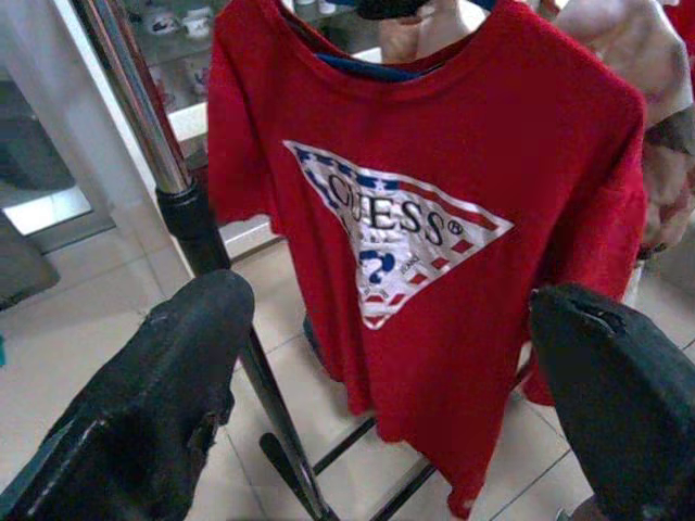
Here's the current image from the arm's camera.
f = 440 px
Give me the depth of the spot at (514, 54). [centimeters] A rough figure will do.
That's 26 centimeters.

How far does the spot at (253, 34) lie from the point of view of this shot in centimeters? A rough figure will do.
Maybe 38 centimeters.

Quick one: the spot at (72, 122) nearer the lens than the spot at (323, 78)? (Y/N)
N.

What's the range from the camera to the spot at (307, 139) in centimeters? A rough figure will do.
Somewhere near 43 centimeters.

